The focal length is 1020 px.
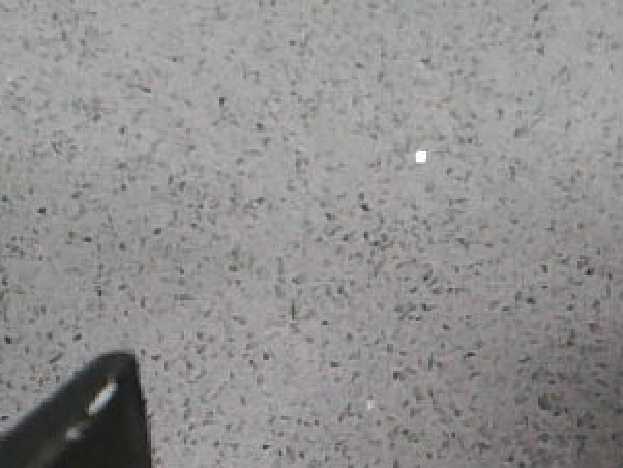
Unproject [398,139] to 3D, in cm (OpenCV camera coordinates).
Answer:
(2.7, -2.9, 31.6)

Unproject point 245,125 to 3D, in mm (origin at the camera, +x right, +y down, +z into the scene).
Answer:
(-21, -35, 330)

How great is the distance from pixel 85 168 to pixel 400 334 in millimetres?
117

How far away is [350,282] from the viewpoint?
0.308m

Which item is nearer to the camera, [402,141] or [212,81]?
[402,141]

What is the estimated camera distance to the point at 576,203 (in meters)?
0.297

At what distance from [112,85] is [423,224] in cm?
11.6

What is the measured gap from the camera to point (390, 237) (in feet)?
1.011

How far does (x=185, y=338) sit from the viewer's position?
31.6cm

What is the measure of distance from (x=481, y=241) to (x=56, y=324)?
0.132 m

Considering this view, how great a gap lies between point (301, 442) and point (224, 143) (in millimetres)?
96

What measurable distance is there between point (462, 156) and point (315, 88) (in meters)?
0.054

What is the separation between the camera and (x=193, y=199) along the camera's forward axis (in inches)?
12.88

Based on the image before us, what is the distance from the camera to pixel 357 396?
299 mm

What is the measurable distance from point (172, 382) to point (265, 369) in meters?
0.028

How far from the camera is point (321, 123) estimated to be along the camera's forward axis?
0.323 m

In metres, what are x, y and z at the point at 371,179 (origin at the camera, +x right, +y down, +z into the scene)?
(0.018, -0.017, 0.314)

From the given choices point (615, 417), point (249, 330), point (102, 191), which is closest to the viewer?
point (615, 417)

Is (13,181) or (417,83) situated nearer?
(417,83)

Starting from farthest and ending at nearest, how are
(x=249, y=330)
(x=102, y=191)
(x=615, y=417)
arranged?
1. (x=102, y=191)
2. (x=249, y=330)
3. (x=615, y=417)

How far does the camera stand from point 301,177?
0.320 m

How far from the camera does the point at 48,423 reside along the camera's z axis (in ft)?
0.329

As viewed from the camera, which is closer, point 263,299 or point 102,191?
point 263,299
